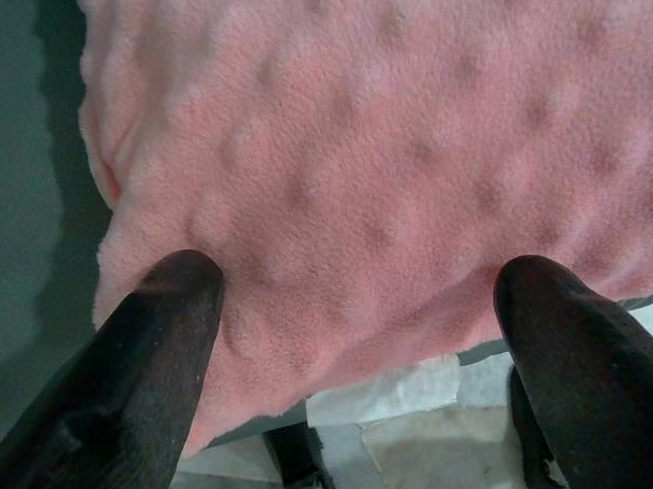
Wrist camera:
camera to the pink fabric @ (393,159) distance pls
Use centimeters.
8.9 cm.
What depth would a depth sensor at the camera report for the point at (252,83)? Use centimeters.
9.5 cm.
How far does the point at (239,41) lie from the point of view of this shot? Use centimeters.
9.5 cm.
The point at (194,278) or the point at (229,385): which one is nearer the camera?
The point at (194,278).
